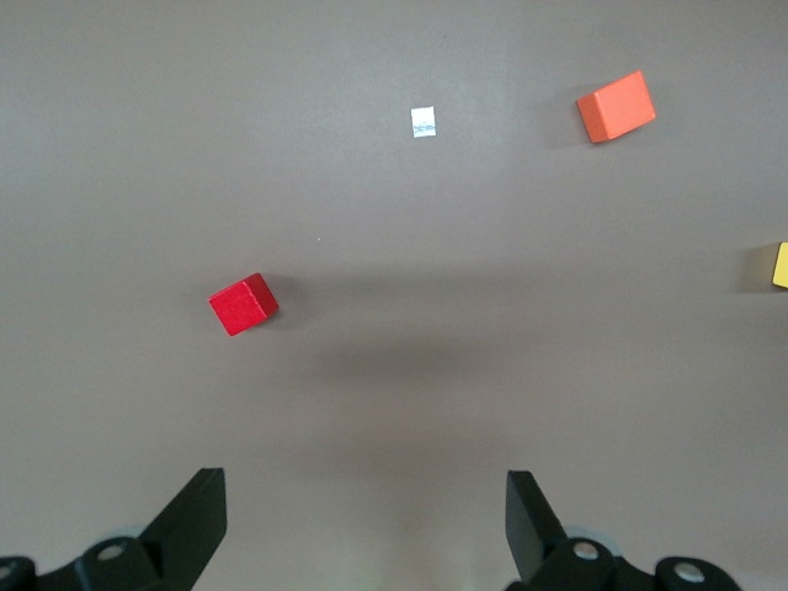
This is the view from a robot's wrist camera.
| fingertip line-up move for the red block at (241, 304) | 0.159 m to the left, 0.027 m up |
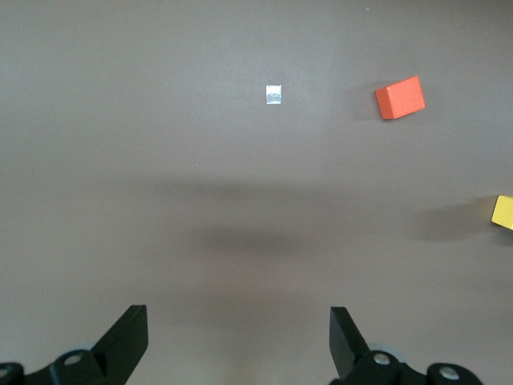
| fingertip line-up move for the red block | 0.219 m to the right, 0.179 m up |
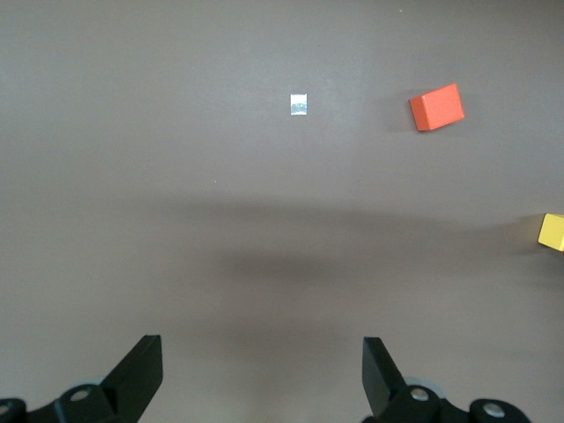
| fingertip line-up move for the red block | 0.216 m to the right, 0.179 m up |
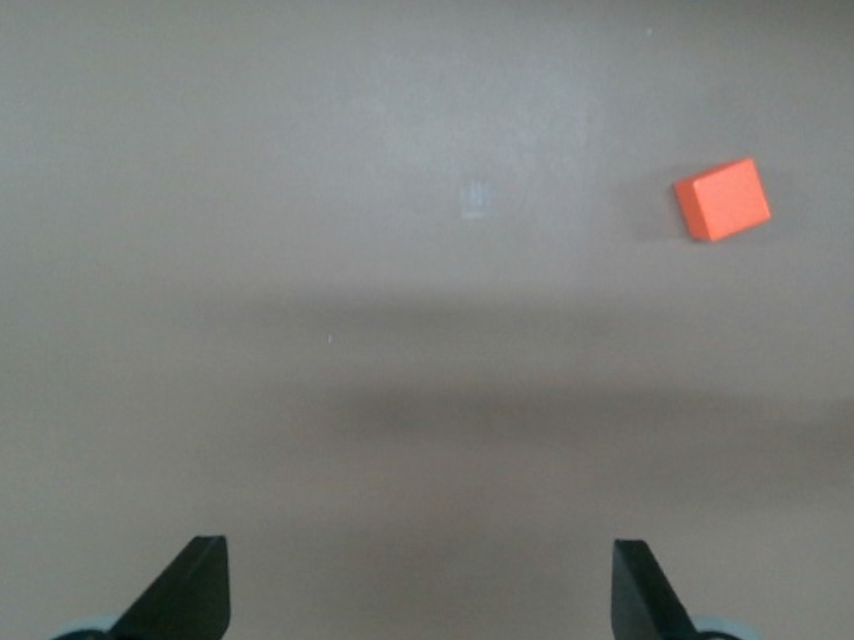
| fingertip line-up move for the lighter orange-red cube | 0.207 m to the right, 0.115 m up |
